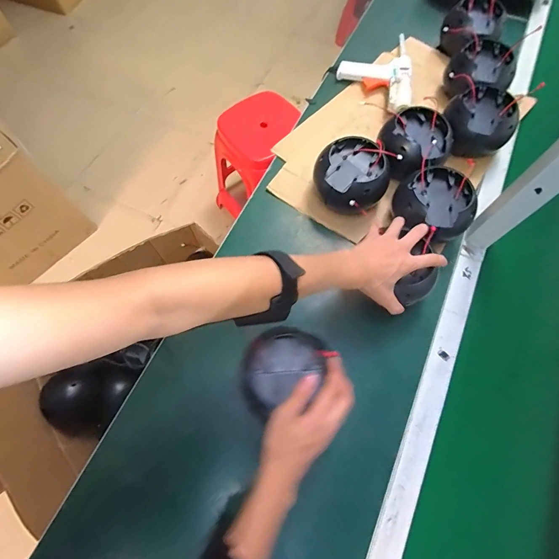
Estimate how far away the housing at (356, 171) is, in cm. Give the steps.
Edge pixels: (351, 136), (351, 215)
Real size ≈ 14.3 cm
Apparent size = 215 - 136 = 79 px
Focal length ≈ 320 px
Distance from the camera = focal length · real size / apparent size = 320 · 14.3 / 79 = 57.9 cm
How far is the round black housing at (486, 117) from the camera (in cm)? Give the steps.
Edge pixels: (444, 114), (519, 114)
Real size ≈ 14.6 cm
Apparent size = 519 - 444 = 75 px
Distance from the camera = focal length · real size / apparent size = 320 · 14.6 / 75 = 62.3 cm
